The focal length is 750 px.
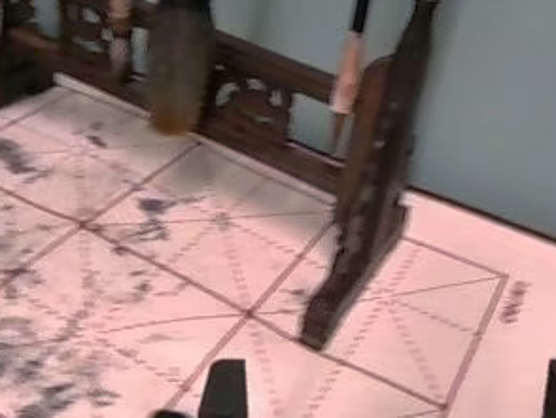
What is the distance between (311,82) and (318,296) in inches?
3.78

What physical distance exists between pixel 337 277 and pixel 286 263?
5.5 centimetres

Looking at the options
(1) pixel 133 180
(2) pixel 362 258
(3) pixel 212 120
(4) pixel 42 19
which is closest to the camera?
(2) pixel 362 258

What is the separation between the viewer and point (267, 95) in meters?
0.35

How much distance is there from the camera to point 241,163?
1.474ft

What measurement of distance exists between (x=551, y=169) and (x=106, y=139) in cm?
26.2

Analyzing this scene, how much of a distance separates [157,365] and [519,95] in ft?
0.78

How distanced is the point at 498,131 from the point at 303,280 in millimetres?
145

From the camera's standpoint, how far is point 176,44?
12.81 inches

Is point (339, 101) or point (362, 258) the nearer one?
point (339, 101)

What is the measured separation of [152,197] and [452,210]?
0.564ft

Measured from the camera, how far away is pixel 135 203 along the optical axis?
1.344ft

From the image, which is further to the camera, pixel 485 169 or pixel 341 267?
pixel 485 169

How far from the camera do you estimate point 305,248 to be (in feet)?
1.30

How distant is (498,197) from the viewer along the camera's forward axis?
44.0 cm

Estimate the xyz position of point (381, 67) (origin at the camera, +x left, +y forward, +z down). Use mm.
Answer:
(-44, 307, -60)

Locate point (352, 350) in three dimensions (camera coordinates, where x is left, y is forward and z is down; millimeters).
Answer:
(-35, 345, 64)

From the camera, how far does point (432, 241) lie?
1.347ft

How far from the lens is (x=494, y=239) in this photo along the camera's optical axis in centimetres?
41.6

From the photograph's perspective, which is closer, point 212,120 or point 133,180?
point 212,120

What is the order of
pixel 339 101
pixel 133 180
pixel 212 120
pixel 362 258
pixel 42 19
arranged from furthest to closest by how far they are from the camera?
pixel 42 19 > pixel 133 180 > pixel 212 120 > pixel 362 258 > pixel 339 101

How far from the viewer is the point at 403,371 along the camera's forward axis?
0.34m

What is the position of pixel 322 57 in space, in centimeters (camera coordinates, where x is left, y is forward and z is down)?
(-2.8, 45.0, -9.3)
